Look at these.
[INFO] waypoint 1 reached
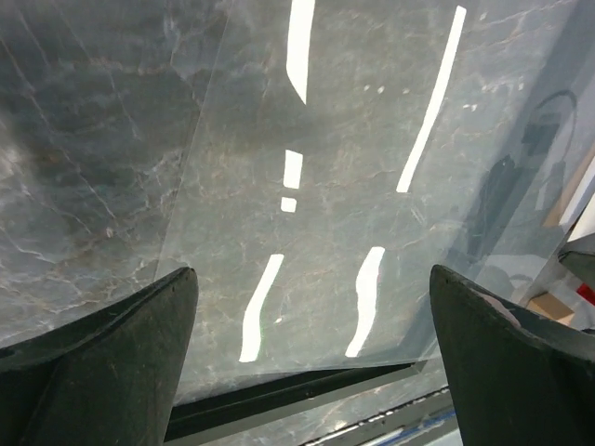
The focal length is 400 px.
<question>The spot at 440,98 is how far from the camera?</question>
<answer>Maybe 183 mm.</answer>
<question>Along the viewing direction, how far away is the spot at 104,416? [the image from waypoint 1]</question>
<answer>Roughly 85 mm.</answer>
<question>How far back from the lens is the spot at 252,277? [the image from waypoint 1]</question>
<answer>Estimated at 197 mm.</answer>
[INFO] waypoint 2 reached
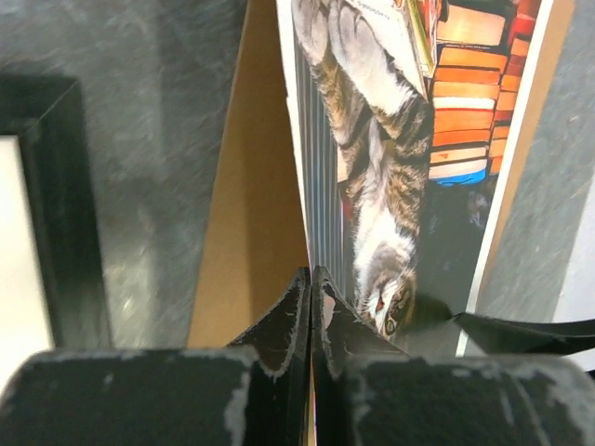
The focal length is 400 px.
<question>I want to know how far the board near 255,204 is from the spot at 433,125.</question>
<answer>I get 132 mm.</answer>
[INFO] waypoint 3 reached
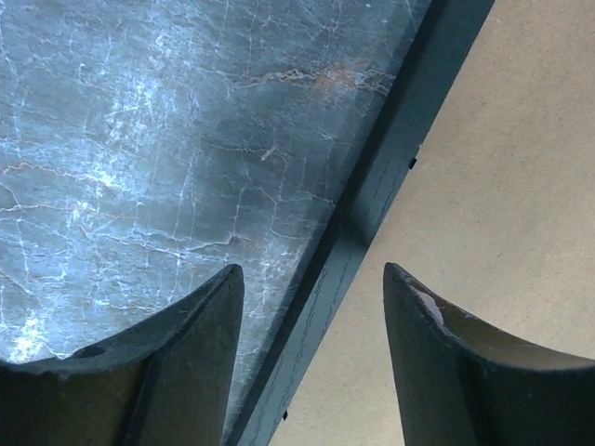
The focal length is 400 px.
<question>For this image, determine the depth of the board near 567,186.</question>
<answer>170 mm or so.</answer>
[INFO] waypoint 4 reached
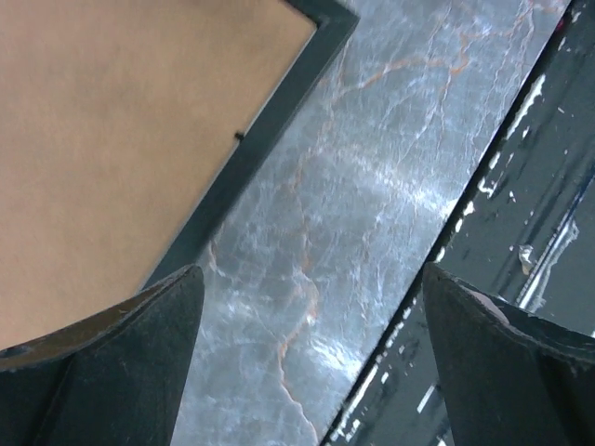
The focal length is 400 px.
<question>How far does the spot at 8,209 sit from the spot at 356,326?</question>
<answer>roughly 204 mm</answer>
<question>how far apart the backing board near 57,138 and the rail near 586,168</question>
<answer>Just about 311 mm.</answer>
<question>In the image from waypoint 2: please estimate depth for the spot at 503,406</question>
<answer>30 mm.</answer>
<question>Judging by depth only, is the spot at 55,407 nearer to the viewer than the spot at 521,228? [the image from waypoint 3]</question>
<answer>Yep</answer>
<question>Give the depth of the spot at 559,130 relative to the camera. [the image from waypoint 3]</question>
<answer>Maybe 160 mm.</answer>
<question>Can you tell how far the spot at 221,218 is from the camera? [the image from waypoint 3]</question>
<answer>Looks like 161 mm.</answer>
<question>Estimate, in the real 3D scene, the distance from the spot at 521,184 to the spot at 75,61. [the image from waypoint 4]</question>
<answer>Straight line: 266 mm.</answer>
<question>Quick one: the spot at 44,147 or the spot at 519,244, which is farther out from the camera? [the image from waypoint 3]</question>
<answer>Probably the spot at 519,244.</answer>
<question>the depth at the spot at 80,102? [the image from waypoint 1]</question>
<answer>124 mm.</answer>
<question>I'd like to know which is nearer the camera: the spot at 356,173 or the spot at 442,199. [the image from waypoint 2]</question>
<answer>the spot at 356,173</answer>
